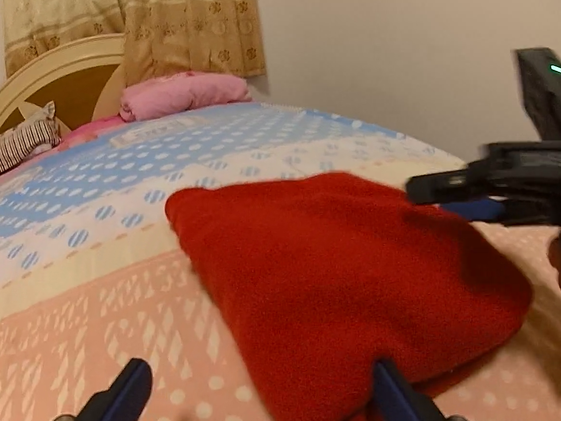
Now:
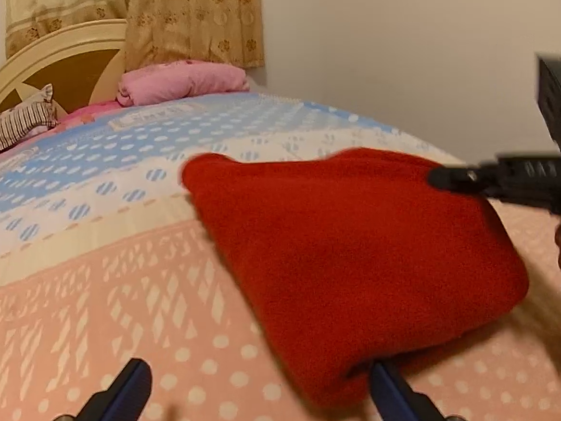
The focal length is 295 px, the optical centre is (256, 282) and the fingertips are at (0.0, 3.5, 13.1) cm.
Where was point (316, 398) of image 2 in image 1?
out of view
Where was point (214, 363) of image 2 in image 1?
[209, 407]
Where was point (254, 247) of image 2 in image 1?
[245, 280]
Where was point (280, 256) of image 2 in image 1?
[268, 290]
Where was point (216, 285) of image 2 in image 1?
[212, 320]
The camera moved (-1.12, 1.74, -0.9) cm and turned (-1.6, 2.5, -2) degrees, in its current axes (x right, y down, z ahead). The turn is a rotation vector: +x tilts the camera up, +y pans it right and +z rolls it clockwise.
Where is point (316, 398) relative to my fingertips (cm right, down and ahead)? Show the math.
In image 1: out of view, so can't triangulate
Estimated depth ~ 12.2 cm
Right of the camera ~ 2.7 cm
Down from the camera ~ 5.1 cm
Offset = (right, down, depth) - fingertips = (2.7, 5.1, 12.2) - (0.0, 3.5, 13.1) = (2.7, 1.6, -0.9) cm
Is that point where the fingertips would close? maybe
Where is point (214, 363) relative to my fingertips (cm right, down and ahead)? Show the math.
In image 1: (209, 407)
Lens distortion: too large to triangulate
Estimated depth ~ 16.1 cm
Right of the camera ~ -2.4 cm
Down from the camera ~ 4.6 cm
Offset = (right, down, depth) - fingertips = (-2.4, 4.6, 16.1) - (0.0, 3.5, 13.1) = (-2.4, 1.1, 3.0) cm
Is that point where the fingertips would close? no
